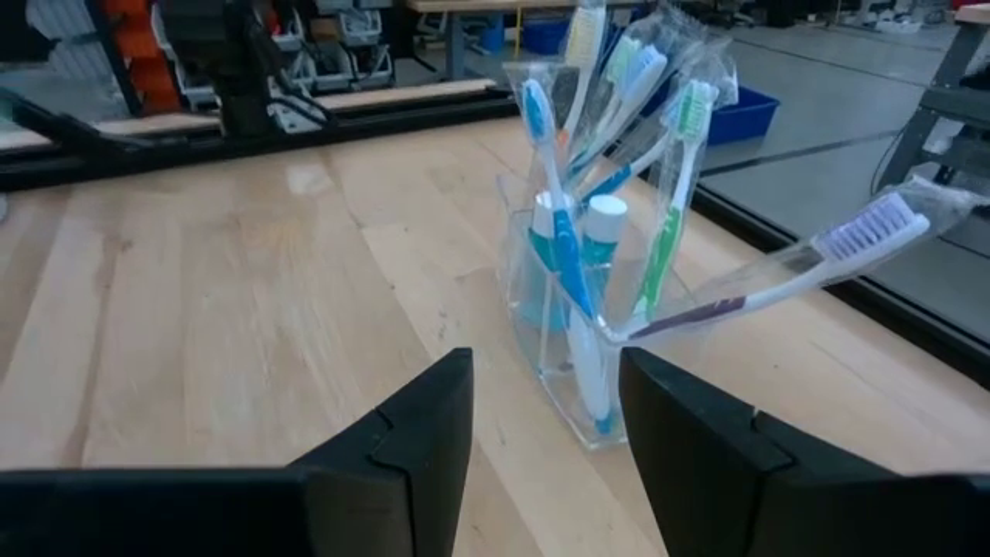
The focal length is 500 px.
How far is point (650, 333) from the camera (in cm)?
24.1
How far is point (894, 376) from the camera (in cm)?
31.3
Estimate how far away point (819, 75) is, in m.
4.007
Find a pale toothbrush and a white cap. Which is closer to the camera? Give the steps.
Pale toothbrush: pixel (537, 109), depth ≈ 24.0 cm
White cap: pixel (607, 215), depth ≈ 28.0 cm
Depths: 24.0 < 28.0
Closer to the camera: pale toothbrush
